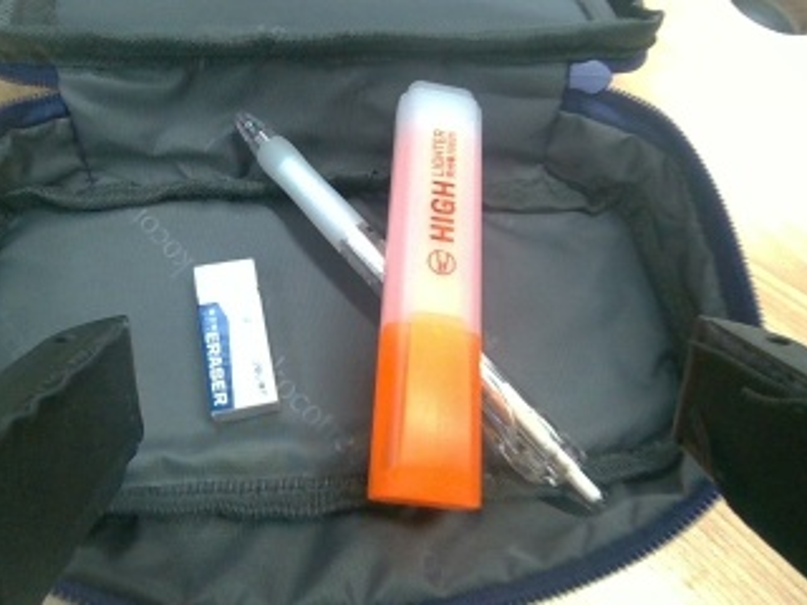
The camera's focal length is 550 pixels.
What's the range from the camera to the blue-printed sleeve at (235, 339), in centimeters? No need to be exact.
15cm.
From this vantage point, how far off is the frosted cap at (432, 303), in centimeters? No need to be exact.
13cm.
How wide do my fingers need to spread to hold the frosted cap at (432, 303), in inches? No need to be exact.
1in.
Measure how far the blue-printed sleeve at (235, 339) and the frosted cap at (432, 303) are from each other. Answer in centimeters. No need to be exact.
5cm.
